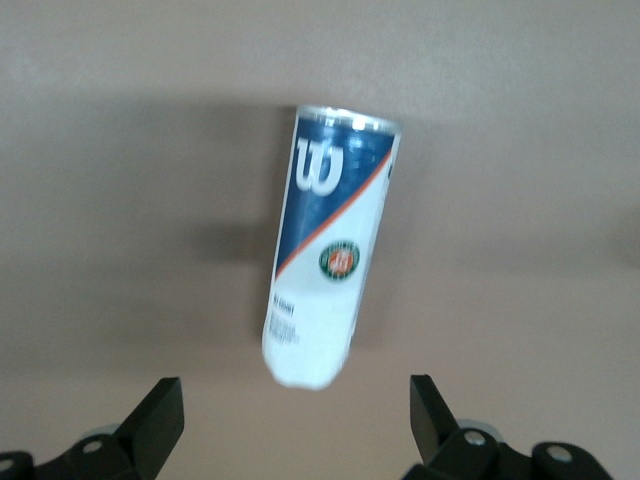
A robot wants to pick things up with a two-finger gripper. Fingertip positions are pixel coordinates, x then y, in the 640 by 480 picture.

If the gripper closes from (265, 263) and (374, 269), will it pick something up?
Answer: Yes

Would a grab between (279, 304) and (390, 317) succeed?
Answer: No

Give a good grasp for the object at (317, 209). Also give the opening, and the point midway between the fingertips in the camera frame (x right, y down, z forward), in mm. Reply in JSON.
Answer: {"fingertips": [[263, 245], [379, 265]], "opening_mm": 90, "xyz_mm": [0, 11, 295]}

